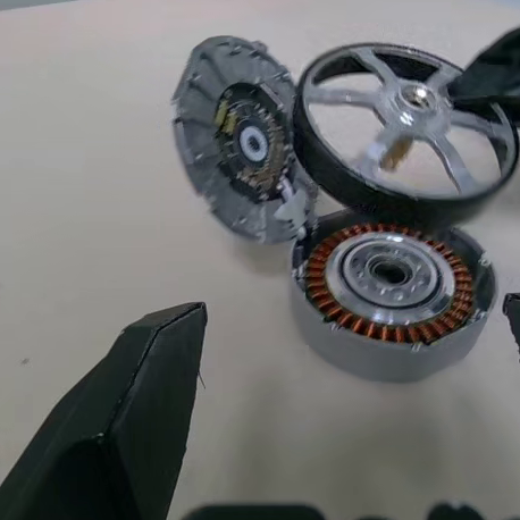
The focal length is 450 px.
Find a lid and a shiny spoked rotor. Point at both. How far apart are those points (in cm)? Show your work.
Lid: pixel (233, 97), depth ≈ 17.7 cm
Shiny spoked rotor: pixel (412, 106), depth ≈ 15.2 cm
Gap in the image plane ≈ 6.6 cm
Depth gap = 17.7 − 15.2 = 2.5 cm
Straight-line distance = √(gap in the image plane² + depth gap²) = √(6.6² + 2.5²) = 7.1 cm
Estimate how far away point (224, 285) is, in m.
0.201
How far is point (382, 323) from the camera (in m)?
0.167
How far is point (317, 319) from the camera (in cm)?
16.5
